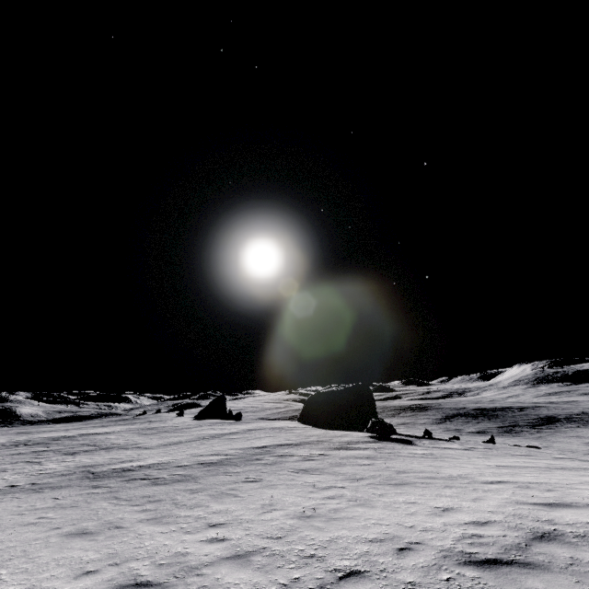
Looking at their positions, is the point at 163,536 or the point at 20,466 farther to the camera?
the point at 20,466

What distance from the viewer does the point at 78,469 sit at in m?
18.5

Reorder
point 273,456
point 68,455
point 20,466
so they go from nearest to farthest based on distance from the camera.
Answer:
point 273,456, point 20,466, point 68,455

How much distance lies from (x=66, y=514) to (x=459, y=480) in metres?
13.0

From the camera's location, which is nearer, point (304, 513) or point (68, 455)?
point (304, 513)

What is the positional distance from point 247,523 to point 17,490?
13834 millimetres

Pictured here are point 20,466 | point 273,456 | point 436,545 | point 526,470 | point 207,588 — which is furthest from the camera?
point 20,466

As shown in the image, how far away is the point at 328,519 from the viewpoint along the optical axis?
7262 mm

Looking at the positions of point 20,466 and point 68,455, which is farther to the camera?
point 68,455

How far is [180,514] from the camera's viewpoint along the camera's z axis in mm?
8492

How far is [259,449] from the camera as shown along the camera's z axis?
67.1ft

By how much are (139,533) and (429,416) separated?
83993 millimetres

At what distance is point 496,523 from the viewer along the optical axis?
252 inches

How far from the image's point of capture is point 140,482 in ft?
43.1

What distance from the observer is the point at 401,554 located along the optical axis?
529 cm

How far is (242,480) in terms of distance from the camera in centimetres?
1216

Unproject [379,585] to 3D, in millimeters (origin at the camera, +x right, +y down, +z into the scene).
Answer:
(1273, 4354, 4402)

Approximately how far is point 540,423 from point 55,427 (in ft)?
354

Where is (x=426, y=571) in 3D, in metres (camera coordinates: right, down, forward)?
(2.11, 4.43, 4.71)

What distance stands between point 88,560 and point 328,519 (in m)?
5.17

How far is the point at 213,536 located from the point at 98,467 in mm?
16707

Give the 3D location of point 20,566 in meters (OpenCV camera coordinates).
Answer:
(-5.54, 5.50, 5.96)

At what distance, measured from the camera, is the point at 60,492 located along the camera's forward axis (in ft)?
41.2
